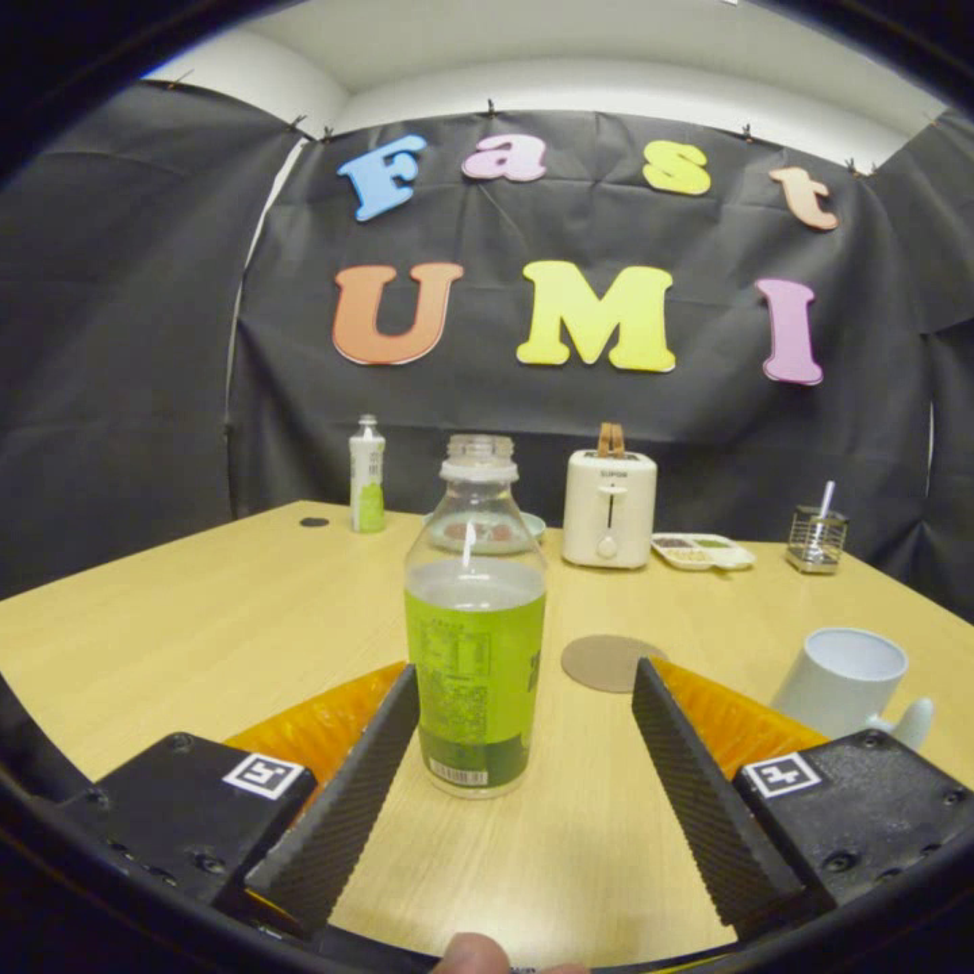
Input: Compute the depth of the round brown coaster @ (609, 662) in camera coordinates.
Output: The round brown coaster @ (609, 662) sits about 13.2 in away.
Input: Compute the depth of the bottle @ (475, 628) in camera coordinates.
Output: The bottle @ (475, 628) sits about 5.9 in away.
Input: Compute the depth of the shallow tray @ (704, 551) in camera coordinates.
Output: The shallow tray @ (704, 551) sits about 24.7 in away.
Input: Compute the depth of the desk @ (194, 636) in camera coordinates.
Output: The desk @ (194, 636) sits about 10.4 in away.
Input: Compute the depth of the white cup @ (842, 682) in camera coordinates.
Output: The white cup @ (842, 682) sits about 6.4 in away.
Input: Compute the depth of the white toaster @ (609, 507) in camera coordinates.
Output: The white toaster @ (609, 507) sits about 22.3 in away.
